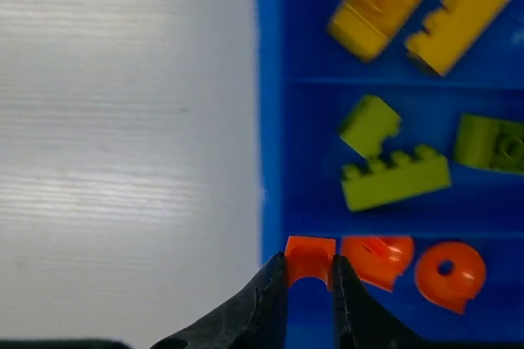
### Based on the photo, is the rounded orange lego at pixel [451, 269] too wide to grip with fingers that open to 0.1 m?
no

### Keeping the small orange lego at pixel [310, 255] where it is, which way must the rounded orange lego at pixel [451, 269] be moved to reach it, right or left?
left

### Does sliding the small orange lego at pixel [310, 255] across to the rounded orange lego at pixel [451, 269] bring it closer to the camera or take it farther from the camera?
farther

